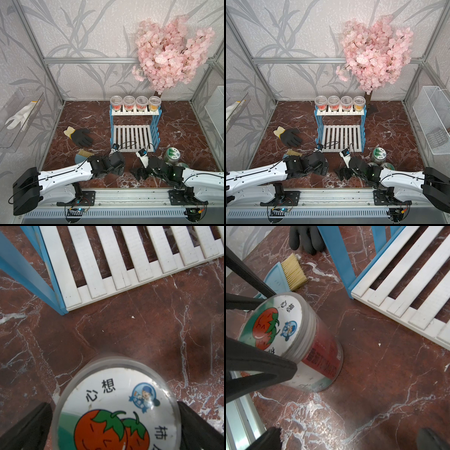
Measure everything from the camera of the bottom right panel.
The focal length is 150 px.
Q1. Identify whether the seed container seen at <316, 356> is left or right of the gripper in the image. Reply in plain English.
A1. My answer: left.

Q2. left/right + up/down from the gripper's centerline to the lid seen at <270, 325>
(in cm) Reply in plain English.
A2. 7.5 cm left and 4.4 cm up in the gripper's own frame.

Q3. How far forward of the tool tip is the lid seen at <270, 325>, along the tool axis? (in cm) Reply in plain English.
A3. The lid seen at <270, 325> is 7.1 cm ahead.

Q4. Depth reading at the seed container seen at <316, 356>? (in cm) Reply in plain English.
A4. I'd estimate 14.5 cm.

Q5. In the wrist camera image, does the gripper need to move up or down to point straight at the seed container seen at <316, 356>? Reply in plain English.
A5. Up.

